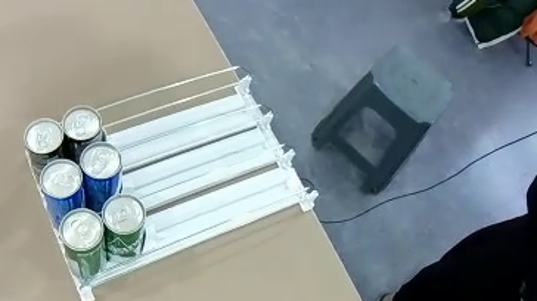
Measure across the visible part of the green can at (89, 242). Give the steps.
Real span ~ 4.7 cm
Endpoints: (65, 249), (104, 239)
Span in pixels = sqrt((104 - 65)**2 + (249 - 239)**2) = 40 px
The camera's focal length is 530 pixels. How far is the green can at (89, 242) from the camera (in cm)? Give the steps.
Distance = focal length * real span / span in pixels = 530 * 4.7 / 40 = 62.3 cm
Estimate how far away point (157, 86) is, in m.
0.85
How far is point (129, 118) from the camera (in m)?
0.82
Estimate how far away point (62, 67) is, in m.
0.83
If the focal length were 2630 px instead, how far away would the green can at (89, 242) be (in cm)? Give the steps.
Distance = focal length * real span / span in pixels = 2630 * 4.7 / 40 = 309.0 cm
